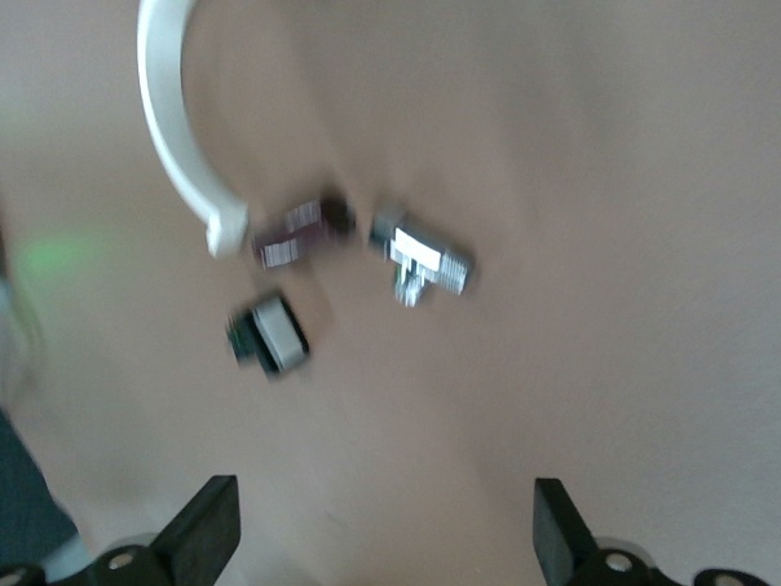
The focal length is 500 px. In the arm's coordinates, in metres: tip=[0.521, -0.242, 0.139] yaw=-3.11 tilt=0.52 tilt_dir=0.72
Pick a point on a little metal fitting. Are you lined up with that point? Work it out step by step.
Little metal fitting: pixel (427, 261)
Where the gripper would land: (502, 330)
Gap right in the image ≈ -0.038 m
Gap up in the image ≈ 0.041 m
Image right, in the arm's axes = (cos(yaw), sin(yaw)) = (cos(-3.11), sin(-3.11)) = (-1.000, -0.032)
Image up, in the arm's axes = (-sin(yaw), cos(yaw)) = (0.032, -1.000)
Move = gap right · image right + gap up · image up = -0.038 · (-1.000, -0.032) + 0.041 · (0.032, -1.000) = (0.039, -0.040) m
Target = tip + move = (0.521, -0.242) + (0.039, -0.040) = (0.560, -0.282) m
Length of the move = √(0.039² + (-0.040)²) = 0.056 m
Lined up (within 0.02 m)? 0.056 ≥ 0.02, so no
